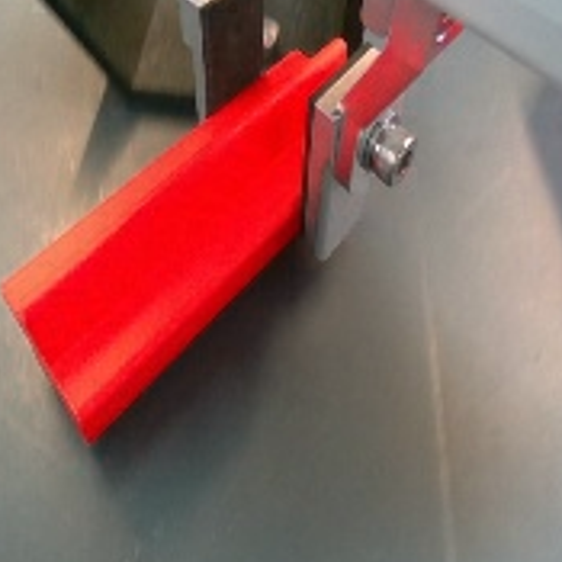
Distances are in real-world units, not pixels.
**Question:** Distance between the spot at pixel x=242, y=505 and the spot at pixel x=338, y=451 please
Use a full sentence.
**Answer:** The distance separating the spot at pixel x=242, y=505 and the spot at pixel x=338, y=451 is roughly 1.0 inches.

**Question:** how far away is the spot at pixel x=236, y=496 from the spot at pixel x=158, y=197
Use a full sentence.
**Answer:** The real-world distance between the spot at pixel x=158, y=197 and the spot at pixel x=236, y=496 is approximately 2.3 inches.

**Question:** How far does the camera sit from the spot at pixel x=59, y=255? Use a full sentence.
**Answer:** The spot at pixel x=59, y=255 is at a depth of 4.6 inches.

